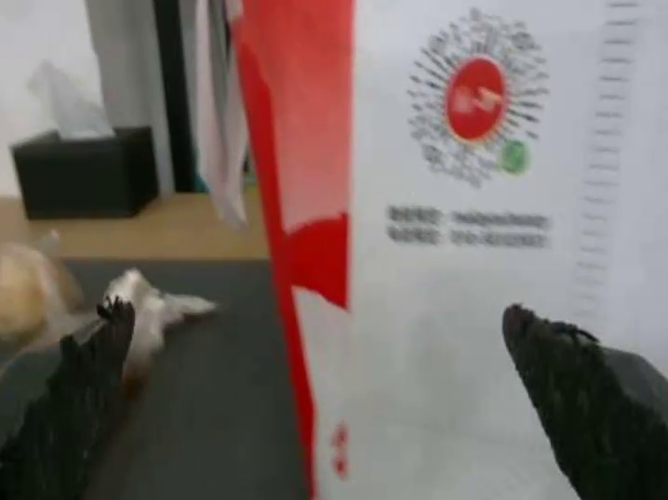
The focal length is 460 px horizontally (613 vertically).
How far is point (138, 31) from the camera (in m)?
0.927
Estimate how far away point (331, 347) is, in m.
0.205
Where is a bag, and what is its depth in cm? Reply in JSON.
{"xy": [474, 150], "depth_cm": 16.1}
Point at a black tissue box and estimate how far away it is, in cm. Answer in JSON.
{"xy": [104, 176], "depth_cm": 74.1}
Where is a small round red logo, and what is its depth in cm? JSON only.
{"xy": [476, 87], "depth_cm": 15.6}
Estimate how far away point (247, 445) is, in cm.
34.3
